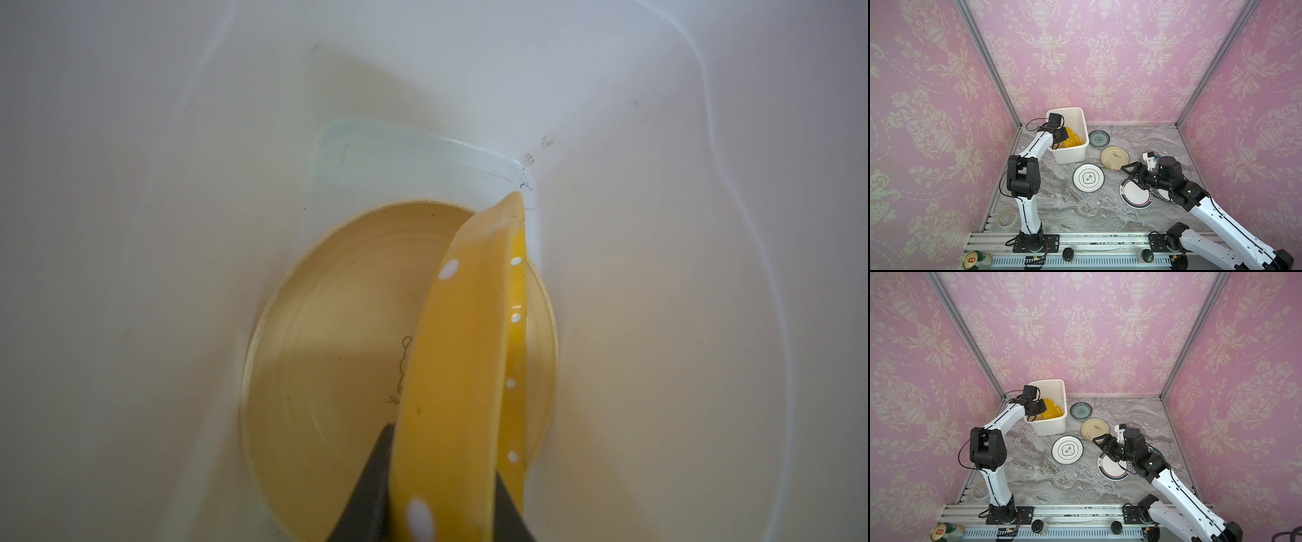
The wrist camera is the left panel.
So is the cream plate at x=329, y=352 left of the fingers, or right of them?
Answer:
The answer is left.
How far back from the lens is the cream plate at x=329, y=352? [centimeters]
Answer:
Roughly 17.7 centimeters from the viewpoint.
